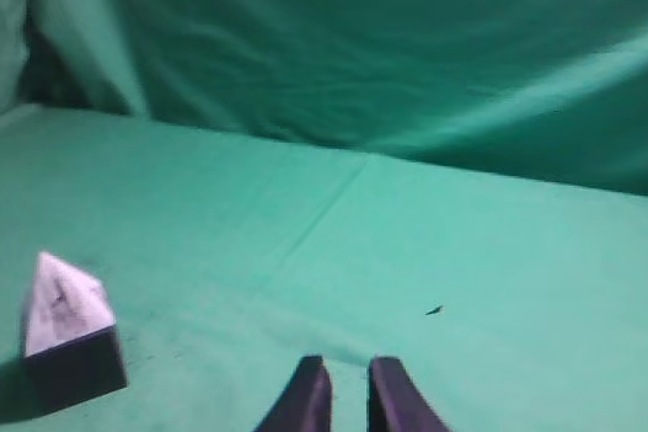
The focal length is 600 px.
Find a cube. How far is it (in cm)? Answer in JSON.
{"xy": [74, 371], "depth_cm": 43.9}
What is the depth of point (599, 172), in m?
0.714
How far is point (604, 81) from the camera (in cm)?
65.6
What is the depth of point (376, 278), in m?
0.571
